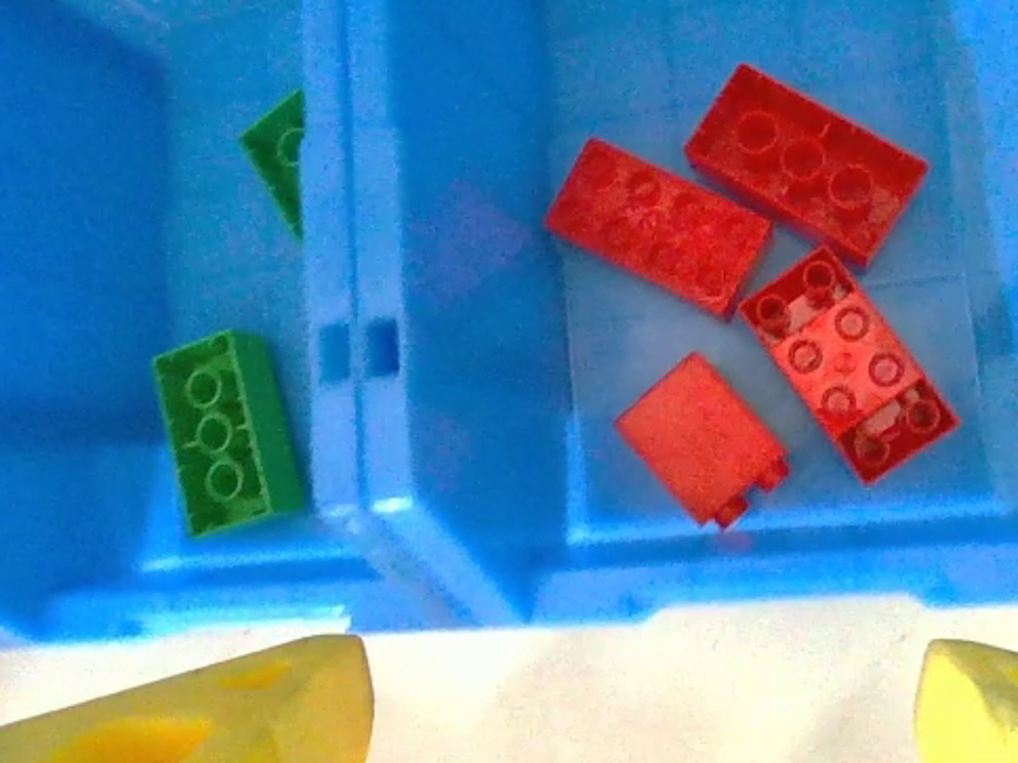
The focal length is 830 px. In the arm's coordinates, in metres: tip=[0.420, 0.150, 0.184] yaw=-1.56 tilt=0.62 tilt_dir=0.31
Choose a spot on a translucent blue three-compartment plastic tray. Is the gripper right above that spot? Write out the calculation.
Translucent blue three-compartment plastic tray: at (463, 26)
Going straight down, the gripper lands at: (736, 574)
Gap right in the picture ≈ -0.067 m
Gap up in the picture ≈ 0.140 m
Picture right, in the arm's axes = (cos(yaw), sin(yaw)) = (cos(-1.56), sin(-1.56)) = (0.011, -1.000)
Picture up, in the arm's axes = (-sin(yaw), cos(yaw)) = (1.000, 0.011)
Move = gap right * picture right + gap up * picture up = -0.067 * (0.011, -1.000) + 0.140 * (1.000, 0.011) = (0.139, 0.069) m
Target = tip + move = (0.420, 0.150) + (0.139, 0.069) = (0.559, 0.219) m
Length of the move = sqrt(0.139^2 + 0.069^2) = 0.155 m
Lined up (within 0.02 m)? 0.155 >= 0.02, so no
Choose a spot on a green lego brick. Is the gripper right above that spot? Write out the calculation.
Green lego brick: at (215, 383)
Going straight down, the gripper lands at: (736, 574)
Gap right in the picture ≈ -0.179 m
Gap up in the picture ≈ 0.055 m
Picture right, in the arm's axes = (cos(yaw), sin(yaw)) = (cos(-1.56), sin(-1.56)) = (0.011, -1.000)
Picture up, in the arm's axes = (-sin(yaw), cos(yaw)) = (1.000, 0.011)
Move = gap right * picture right + gap up * picture up = -0.179 * (0.011, -1.000) + 0.055 * (1.000, 0.011) = (0.053, 0.180) m
Target = tip + move = (0.420, 0.150) + (0.053, 0.180) = (0.473, 0.330) m
Length of the move = sqrt(0.053^2 + 0.180^2) = 0.188 m
Lined up (within 0.02 m)? 0.188 >= 0.02, so no
